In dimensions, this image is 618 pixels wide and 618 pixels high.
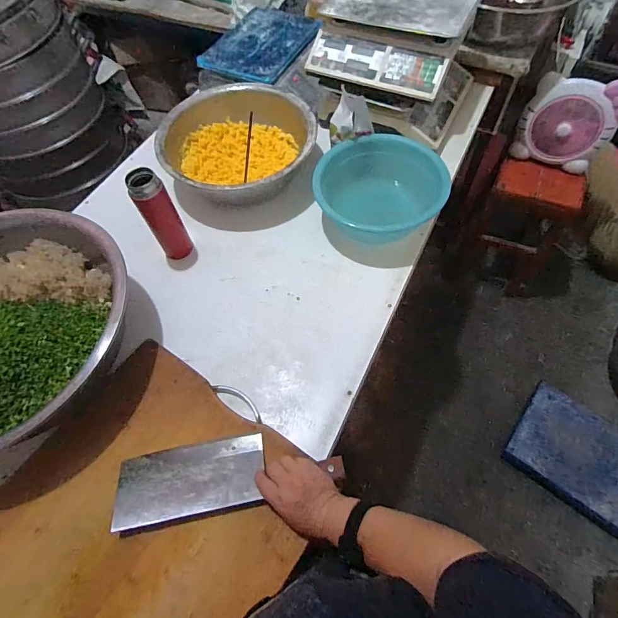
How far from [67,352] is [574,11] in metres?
2.358

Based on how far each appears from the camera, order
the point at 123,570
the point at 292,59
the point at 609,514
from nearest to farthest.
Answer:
1. the point at 123,570
2. the point at 292,59
3. the point at 609,514

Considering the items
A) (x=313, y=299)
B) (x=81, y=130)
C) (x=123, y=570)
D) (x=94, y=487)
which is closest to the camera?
(x=123, y=570)

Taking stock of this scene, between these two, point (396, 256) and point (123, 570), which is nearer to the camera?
point (123, 570)

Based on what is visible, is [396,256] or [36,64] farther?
[36,64]

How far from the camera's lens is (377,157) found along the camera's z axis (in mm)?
826

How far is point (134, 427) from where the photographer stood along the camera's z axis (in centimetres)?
64.8

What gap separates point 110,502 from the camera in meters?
0.596

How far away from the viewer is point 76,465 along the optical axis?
62.1 cm

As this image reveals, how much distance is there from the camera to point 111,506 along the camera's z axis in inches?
23.44

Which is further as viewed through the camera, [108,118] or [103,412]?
[108,118]

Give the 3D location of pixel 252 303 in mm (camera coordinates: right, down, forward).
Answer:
(-117, -11, 787)

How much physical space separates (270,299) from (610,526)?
1224 mm

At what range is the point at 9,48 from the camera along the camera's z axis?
1.163 meters

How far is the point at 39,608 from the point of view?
0.535 meters

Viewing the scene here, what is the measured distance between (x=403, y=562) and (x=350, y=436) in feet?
3.407

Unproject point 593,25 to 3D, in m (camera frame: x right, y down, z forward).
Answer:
(1.186, -1.181, 1.586)

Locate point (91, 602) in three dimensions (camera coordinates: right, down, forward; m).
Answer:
(-0.306, 0.412, 0.534)

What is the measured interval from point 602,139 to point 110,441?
148.7 cm

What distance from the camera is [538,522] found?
1225 mm

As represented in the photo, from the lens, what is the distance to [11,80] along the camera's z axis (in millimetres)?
1246

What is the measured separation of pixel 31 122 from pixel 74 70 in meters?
0.250

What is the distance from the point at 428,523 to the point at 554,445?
1.061m
